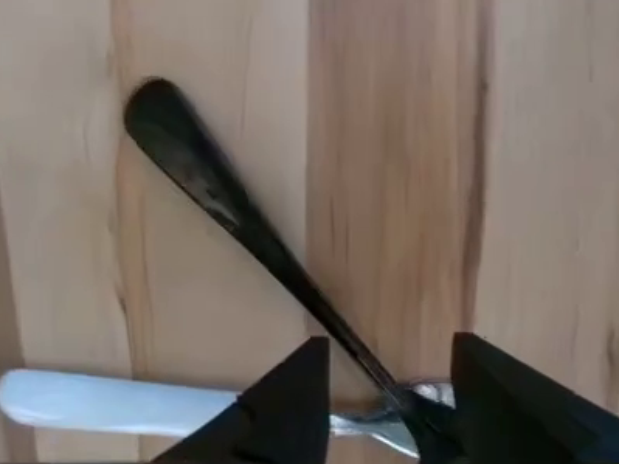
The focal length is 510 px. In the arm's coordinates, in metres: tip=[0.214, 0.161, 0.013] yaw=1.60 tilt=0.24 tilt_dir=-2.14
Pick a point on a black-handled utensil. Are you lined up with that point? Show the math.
Black-handled utensil: at (244, 224)
Where the gripper would land: (401, 327)
Gap right in the image ≈ -0.040 m
Gap up in the image ≈ 0.025 m
Image right, in the arm's axes = (cos(yaw), sin(yaw)) = (cos(1.60), sin(1.60)) = (-0.029, 1.000)
Image up, in the arm's axes = (-sin(yaw), cos(yaw)) = (-1.000, -0.029)
Move = gap right × image right + gap up × image up = -0.040 × (-0.029, 1.000) + 0.025 × (-1.000, -0.029) = (-0.024, -0.041) m
New position = tip + move = (0.214, 0.161) + (-0.024, -0.041) = (0.190, 0.120) m
Length of the move = √((-0.024)² + (-0.041)²) = 0.048 m
Lined up (within 0.02 m)? 0.048 ≥ 0.02, so no
